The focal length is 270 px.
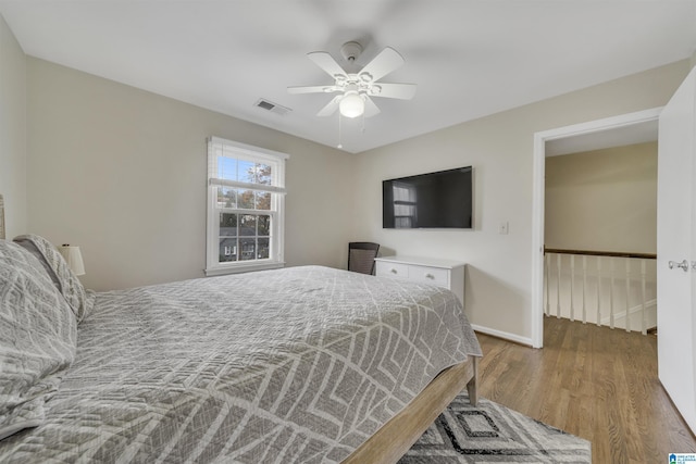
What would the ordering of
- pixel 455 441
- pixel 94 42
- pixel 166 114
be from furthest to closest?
pixel 166 114, pixel 94 42, pixel 455 441

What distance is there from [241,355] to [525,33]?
7.83ft

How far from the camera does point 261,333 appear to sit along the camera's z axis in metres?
1.05

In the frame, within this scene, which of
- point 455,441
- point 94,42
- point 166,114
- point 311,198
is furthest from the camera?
point 311,198

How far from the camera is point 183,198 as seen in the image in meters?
2.71

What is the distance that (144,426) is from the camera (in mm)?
599

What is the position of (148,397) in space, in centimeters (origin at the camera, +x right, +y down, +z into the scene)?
(-49, 40, 66)

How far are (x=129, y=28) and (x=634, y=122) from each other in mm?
3765

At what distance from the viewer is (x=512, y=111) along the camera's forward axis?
9.19ft

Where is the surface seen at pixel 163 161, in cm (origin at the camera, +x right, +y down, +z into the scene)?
(-176, -67, 258)

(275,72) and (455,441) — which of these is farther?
(275,72)

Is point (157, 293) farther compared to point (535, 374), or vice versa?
point (535, 374)

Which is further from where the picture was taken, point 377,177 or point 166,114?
point 377,177

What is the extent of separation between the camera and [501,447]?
1465mm

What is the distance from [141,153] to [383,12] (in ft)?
7.65

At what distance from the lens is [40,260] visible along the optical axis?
1.18 m

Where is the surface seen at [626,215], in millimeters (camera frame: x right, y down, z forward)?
(3849, -225, 3730)

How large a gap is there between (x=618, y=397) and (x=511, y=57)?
250cm

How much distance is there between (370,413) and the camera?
3.51ft

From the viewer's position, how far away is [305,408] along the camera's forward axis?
0.88 m

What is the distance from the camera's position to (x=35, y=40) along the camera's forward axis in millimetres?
1844

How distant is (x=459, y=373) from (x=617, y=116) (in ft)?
8.10

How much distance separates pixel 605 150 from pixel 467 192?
2561 mm
